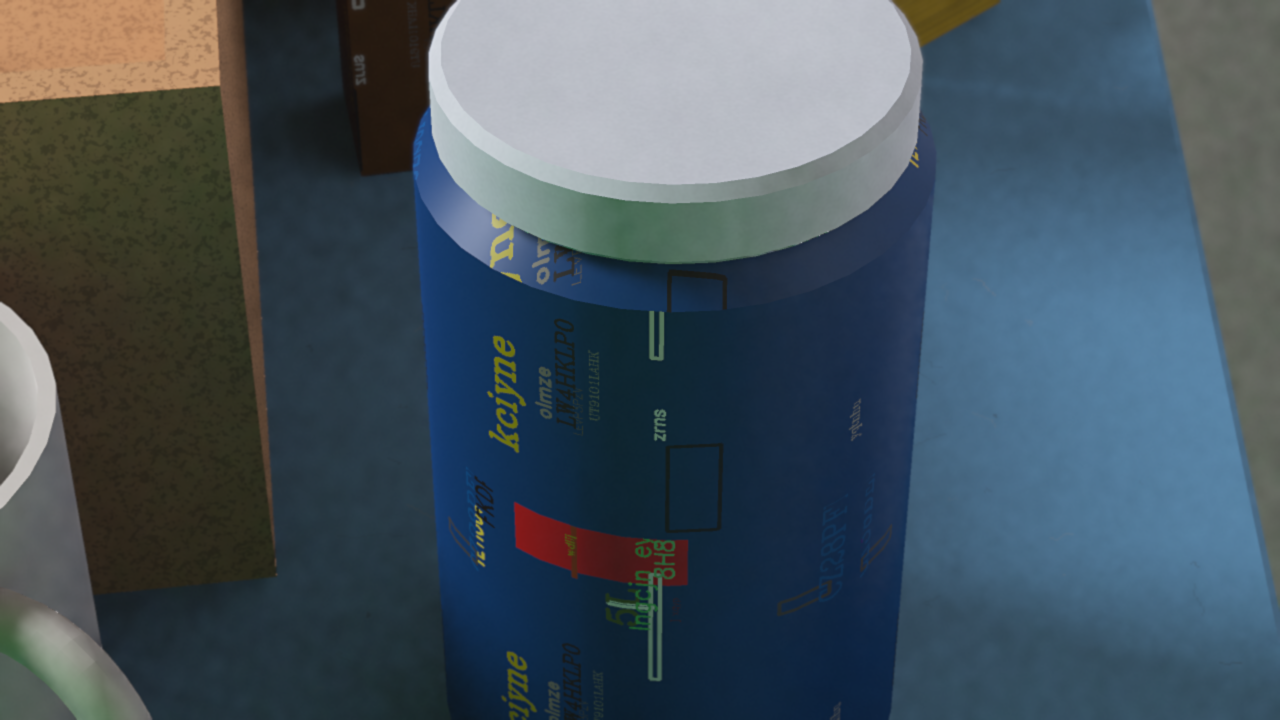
<question>If I drew a straight line from the spot at pixel x=1128, y=467 to the jar located at x=672, y=353, how long would it be? Measure in inches. Number only.</question>
<answer>7.6</answer>
<question>If I drew a straight line from the spot at pixel x=17, y=179 to the spot at pixel x=854, y=87, how long would it be? Measure in inches. Number only.</question>
<answer>6.2</answer>
<question>If I drew a straight line from the spot at pixel x=1163, y=168 to the spot at pixel x=261, y=454, how long would it be? Measure in inches. Number only.</question>
<answer>9.8</answer>
<question>If I drew a straight line from the spot at pixel x=667, y=209 to the spot at pixel x=748, y=437, how long would it be? Measure in inches. Number only.</question>
<answer>1.8</answer>
<question>The jar located at x=672, y=353 is less than 30in from camera, true? Write 1 for yes and 0 for no.</question>
<answer>1</answer>
<question>Give me the depth of the spot at pixel x=17, y=179. Measure in inches. Number only.</question>
<answer>19.5</answer>
